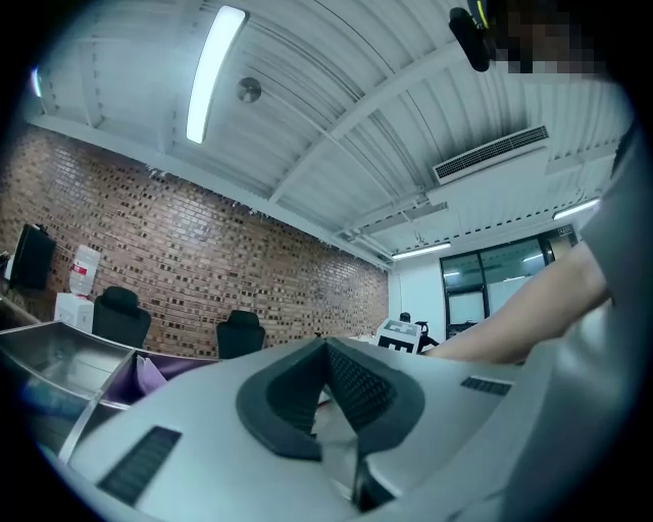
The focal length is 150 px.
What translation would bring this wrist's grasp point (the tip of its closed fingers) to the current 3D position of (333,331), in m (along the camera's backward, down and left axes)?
(-2.784, 1.423, -0.064)

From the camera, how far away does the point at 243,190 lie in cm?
220.8

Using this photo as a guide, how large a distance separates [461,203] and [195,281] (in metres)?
4.506

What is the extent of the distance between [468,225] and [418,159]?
100.26 inches

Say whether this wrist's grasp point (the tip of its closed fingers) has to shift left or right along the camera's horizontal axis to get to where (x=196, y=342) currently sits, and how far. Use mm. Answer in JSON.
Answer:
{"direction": "left", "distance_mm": 1568}

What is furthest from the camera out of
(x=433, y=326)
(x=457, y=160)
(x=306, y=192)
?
(x=433, y=326)

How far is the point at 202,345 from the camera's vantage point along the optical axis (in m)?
1.362

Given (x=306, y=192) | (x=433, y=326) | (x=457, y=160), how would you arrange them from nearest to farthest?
(x=457, y=160) < (x=306, y=192) < (x=433, y=326)

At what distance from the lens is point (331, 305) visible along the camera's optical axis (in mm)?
3017

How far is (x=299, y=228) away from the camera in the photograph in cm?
284.0

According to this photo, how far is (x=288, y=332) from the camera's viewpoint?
2224mm

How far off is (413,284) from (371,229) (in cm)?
247.9

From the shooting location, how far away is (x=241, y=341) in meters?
1.505

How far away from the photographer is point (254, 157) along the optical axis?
188.3 centimetres

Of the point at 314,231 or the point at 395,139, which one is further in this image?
the point at 314,231

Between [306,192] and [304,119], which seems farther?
[306,192]

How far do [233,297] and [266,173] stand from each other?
1.941m

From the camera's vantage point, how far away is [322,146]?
152.5cm

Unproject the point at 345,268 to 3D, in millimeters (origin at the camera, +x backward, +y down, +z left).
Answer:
(-3593, 239, -375)

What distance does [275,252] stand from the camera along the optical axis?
2.391m

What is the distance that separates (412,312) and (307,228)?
156.31 inches

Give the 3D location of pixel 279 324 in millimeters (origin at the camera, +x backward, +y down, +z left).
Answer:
(-2148, 1005, 765)

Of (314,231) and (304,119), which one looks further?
(314,231)

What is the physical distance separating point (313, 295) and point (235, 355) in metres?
1.625

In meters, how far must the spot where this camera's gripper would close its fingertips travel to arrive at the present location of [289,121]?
2.197

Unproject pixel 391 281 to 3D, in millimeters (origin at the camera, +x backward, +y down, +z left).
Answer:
(-4961, 796, -2100)

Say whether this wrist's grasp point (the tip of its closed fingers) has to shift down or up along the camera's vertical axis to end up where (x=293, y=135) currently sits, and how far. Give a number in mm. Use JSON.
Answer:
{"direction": "up", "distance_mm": 1620}
